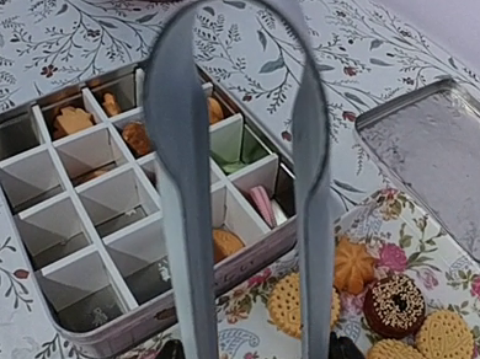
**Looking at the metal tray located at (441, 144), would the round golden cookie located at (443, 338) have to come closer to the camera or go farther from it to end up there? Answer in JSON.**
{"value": "farther"}

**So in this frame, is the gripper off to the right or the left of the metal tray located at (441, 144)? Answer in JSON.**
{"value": "left"}

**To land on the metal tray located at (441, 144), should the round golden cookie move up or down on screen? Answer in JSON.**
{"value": "up"}

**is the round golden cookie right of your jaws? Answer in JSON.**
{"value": true}

